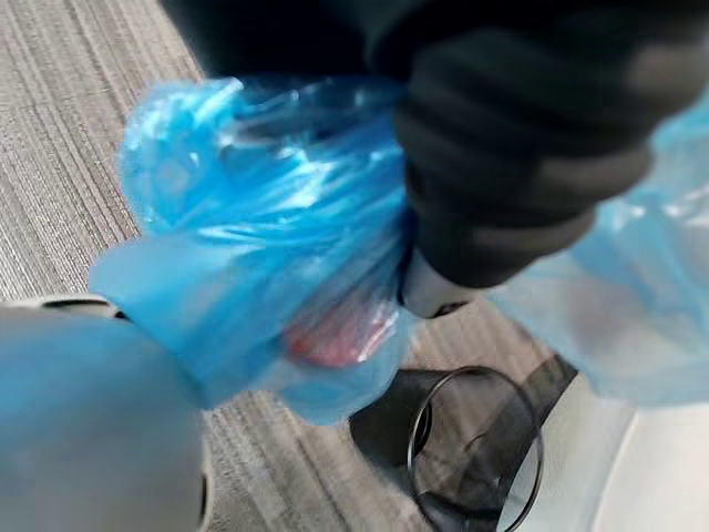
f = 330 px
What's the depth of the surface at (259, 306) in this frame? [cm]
8.3 centimeters
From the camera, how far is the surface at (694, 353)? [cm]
13.4 centimeters
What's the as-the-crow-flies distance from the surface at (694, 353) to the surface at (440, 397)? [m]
0.599 meters
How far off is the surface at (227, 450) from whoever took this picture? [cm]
50.1 centimeters
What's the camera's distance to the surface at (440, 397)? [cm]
69.0 centimeters
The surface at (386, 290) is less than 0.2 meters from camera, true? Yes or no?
yes
